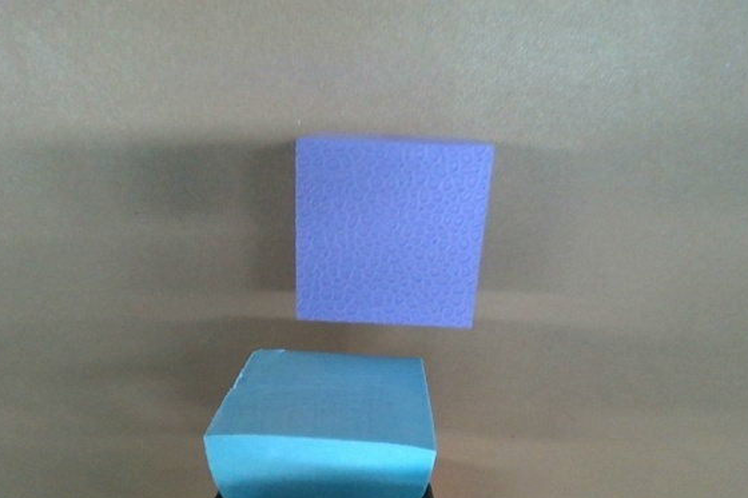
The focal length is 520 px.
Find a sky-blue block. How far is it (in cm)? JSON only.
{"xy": [322, 446], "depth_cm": 13.3}
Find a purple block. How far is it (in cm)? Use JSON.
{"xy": [390, 207], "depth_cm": 16.0}
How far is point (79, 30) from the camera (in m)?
0.200
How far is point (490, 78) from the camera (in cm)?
19.9
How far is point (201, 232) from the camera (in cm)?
22.8
